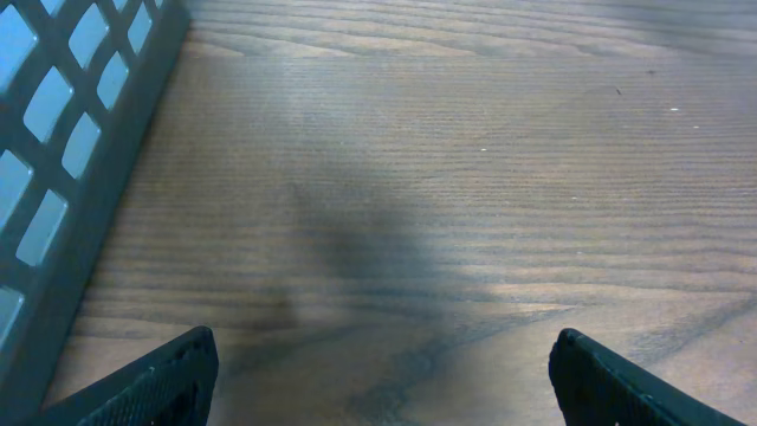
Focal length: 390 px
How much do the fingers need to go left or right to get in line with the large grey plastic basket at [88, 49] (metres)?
0.11 metres left

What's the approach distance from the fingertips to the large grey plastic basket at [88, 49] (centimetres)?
9 centimetres

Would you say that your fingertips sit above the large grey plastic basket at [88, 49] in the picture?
no

